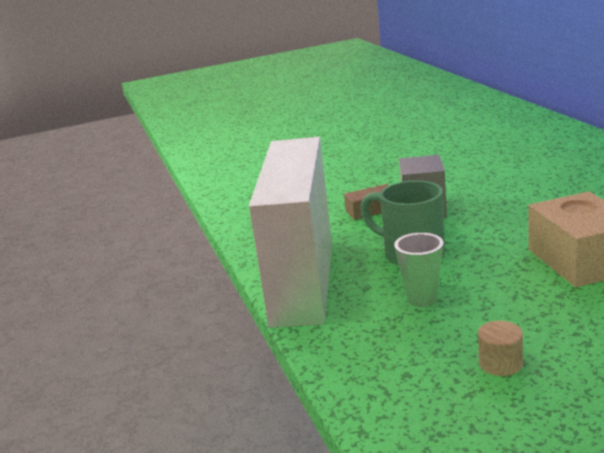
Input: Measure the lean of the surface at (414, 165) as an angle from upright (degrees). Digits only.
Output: 90
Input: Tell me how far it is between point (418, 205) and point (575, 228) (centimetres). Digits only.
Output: 16.3
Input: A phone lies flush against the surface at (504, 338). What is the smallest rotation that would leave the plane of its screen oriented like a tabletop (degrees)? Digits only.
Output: 1
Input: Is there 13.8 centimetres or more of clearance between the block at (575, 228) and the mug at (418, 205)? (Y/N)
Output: N
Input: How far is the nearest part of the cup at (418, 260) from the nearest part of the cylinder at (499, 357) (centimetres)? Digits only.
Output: 9.5
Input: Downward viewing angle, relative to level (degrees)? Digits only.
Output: 24
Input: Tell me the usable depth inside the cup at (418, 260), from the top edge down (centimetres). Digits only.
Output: 6.3
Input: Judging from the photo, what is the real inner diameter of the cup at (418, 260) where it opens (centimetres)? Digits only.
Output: 4.2
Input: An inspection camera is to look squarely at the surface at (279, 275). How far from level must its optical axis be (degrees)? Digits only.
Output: 0
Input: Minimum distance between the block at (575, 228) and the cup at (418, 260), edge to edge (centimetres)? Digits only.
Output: 12.6
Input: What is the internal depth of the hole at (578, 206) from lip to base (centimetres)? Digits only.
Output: 0.5
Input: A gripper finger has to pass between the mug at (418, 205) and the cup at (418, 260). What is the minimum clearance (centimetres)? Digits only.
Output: 4.8
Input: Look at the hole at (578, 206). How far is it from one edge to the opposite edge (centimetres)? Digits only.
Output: 3.7
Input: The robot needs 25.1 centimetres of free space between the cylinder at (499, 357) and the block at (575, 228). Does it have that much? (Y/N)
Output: N
